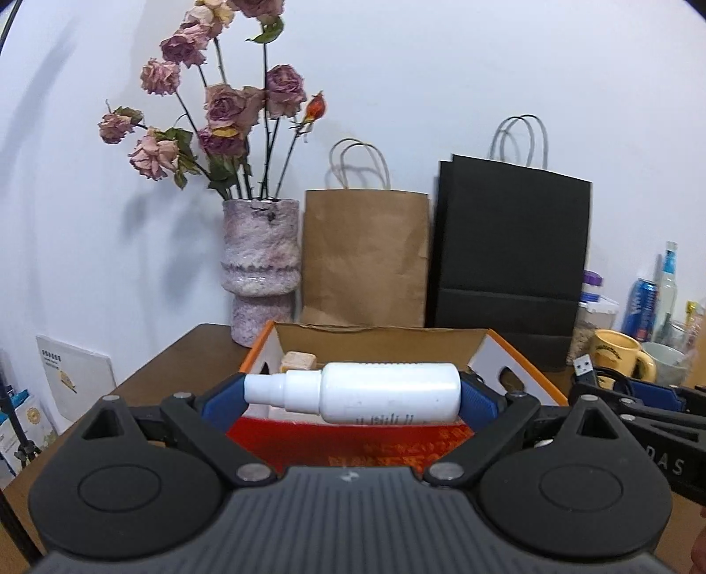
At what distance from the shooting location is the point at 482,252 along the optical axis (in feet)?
1.511

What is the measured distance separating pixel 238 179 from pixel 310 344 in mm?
273

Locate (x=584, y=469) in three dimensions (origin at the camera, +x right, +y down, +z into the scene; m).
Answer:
(0.049, 0.037, 0.050)

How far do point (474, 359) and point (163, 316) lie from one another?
2.111 ft

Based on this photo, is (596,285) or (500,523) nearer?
(500,523)

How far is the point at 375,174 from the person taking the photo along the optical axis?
55.1cm

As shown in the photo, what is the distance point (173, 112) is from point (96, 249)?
38.5cm

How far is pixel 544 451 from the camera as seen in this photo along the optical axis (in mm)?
59

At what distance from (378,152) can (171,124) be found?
43.6 centimetres

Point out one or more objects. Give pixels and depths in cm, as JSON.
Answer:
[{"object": "white spray bottle", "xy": [358, 393], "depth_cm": 12.7}, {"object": "black paper bag", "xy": [512, 247], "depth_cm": 45.4}, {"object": "brown paper bag", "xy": [364, 256], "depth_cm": 52.1}, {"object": "USB plug", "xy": [585, 365], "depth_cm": 17.0}]

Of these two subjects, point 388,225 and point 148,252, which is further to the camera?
point 148,252

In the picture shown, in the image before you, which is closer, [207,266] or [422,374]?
[422,374]

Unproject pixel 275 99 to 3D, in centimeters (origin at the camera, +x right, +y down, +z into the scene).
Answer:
(-9.5, -24.5, 35.3)

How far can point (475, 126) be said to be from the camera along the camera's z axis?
1.672ft

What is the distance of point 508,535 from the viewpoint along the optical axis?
1.53 inches

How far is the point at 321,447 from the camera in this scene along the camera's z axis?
250mm

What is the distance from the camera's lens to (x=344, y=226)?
525 mm

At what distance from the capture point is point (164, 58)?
0.288m
